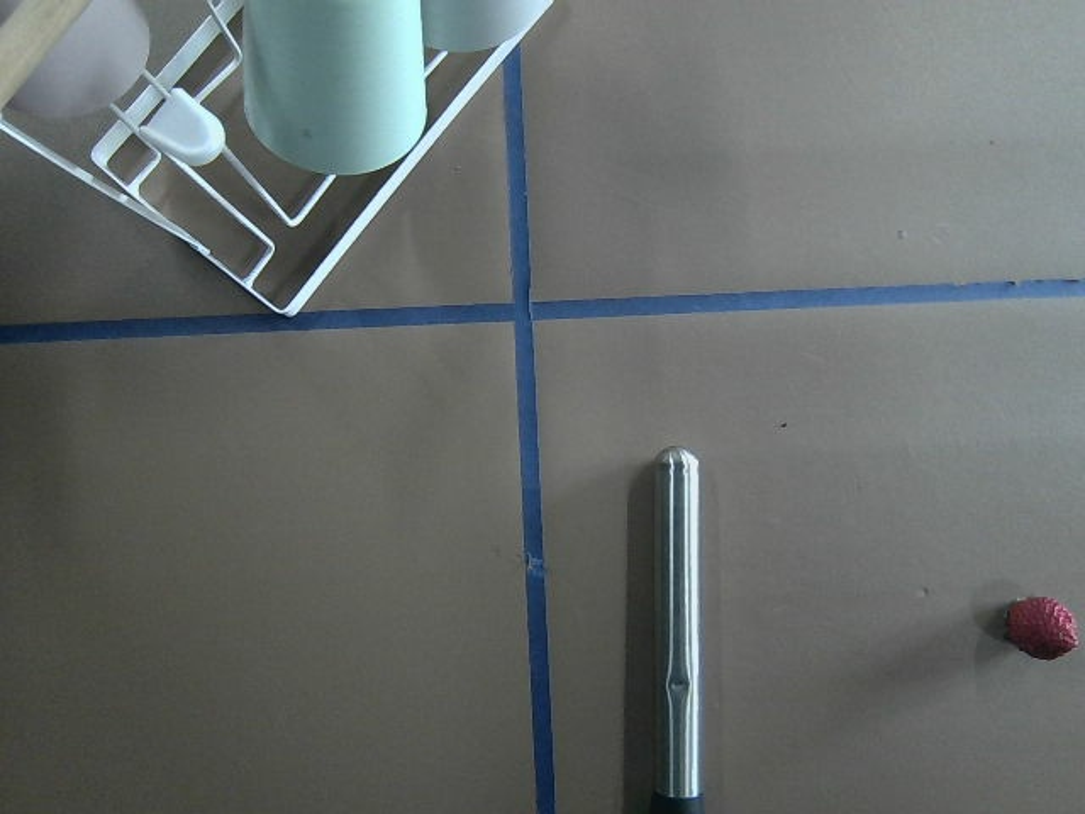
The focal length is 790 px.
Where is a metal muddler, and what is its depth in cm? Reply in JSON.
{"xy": [672, 669], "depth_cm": 39.3}
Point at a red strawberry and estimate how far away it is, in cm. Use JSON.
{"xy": [1041, 626], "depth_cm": 39.3}
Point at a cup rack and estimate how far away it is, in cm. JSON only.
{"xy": [277, 224], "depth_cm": 41.5}
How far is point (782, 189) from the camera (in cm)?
42.3
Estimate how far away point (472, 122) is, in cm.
42.0
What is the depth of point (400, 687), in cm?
40.9
